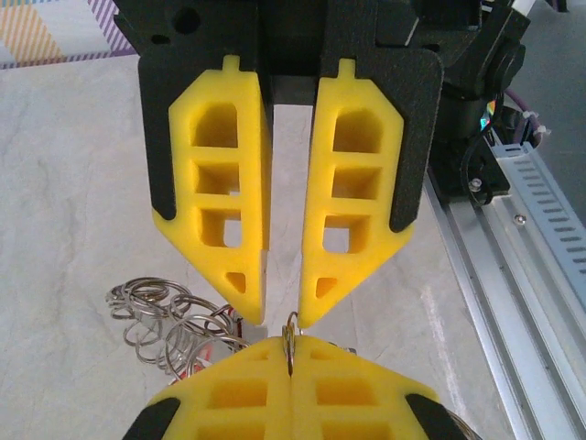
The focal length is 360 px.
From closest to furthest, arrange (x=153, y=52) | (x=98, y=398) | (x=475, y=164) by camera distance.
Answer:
(x=153, y=52) → (x=98, y=398) → (x=475, y=164)

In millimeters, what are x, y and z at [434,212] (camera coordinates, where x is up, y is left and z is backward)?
(9, -144, -353)

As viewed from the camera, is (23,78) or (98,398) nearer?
(98,398)

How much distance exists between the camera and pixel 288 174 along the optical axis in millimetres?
400

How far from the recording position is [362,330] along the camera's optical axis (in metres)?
0.292

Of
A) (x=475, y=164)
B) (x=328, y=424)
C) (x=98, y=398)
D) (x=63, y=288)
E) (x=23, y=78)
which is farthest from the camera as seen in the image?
(x=23, y=78)

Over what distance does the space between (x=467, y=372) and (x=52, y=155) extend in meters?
0.516

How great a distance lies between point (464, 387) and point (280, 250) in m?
0.185

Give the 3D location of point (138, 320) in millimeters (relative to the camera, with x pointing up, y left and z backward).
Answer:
(-85, 129, -309)

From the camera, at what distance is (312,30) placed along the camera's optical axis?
89 mm

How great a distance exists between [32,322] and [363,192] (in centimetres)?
35.4

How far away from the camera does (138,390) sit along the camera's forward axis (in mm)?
280

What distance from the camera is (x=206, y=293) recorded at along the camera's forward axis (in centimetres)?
32.4

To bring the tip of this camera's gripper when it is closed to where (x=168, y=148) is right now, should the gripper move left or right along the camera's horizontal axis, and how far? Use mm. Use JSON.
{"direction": "left", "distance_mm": 28}

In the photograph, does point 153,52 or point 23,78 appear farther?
point 23,78

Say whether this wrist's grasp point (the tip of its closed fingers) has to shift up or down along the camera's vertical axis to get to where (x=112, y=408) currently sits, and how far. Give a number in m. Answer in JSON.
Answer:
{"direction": "down", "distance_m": 0.109}

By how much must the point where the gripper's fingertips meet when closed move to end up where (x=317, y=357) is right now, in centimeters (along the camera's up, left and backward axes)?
(0.5, -0.6, 1.4)

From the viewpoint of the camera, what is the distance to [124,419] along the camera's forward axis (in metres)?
0.268

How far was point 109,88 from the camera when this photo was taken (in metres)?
0.538

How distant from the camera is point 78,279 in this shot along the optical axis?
13.58 inches

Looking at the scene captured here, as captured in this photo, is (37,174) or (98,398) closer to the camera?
(98,398)

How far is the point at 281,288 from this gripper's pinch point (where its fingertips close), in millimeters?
228

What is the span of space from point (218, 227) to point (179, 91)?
3.6 centimetres

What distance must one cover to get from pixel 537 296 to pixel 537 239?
0.058 m

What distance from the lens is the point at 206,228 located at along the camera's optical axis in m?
0.090

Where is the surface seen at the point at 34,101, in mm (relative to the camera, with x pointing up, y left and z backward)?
(180, 381, -535)

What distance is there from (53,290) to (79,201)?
0.111m
